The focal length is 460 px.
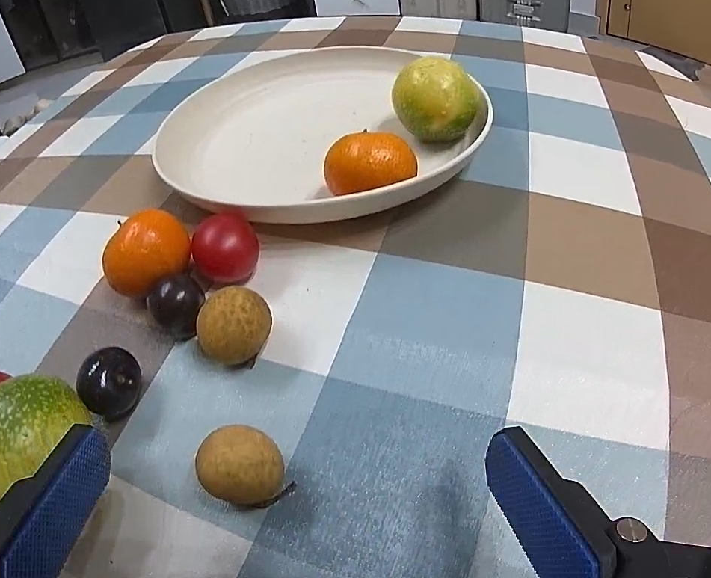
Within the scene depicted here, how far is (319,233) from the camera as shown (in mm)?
212

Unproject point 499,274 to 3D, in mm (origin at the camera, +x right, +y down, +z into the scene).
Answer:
(61, -6, 185)

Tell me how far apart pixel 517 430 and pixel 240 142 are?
0.786ft

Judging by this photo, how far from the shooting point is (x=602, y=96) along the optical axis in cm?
29.8

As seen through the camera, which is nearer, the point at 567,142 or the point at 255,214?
the point at 255,214

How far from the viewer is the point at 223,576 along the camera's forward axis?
11.4 cm

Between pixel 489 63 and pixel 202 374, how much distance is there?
0.333 meters

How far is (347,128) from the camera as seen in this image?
26.8 centimetres

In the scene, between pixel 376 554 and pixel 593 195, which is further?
pixel 593 195

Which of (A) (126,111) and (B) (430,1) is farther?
(B) (430,1)

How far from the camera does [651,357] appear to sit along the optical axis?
15.0 centimetres

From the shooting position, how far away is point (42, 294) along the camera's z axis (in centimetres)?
20.5

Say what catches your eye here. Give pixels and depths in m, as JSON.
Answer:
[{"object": "red tomato", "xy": [225, 247], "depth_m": 0.177}, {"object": "cream plate", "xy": [262, 148], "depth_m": 0.265}, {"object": "yellow-green citrus", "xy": [436, 99], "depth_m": 0.220}, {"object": "small orange", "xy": [371, 163], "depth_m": 0.188}, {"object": "large green fruit", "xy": [23, 432], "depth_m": 0.106}]

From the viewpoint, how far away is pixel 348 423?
147 mm

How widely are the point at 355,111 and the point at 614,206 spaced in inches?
6.65

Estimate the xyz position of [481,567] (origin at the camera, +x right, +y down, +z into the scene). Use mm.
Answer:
(39, 79, 111)

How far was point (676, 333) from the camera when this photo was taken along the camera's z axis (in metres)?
0.156

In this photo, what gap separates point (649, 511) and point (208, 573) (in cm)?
14.1
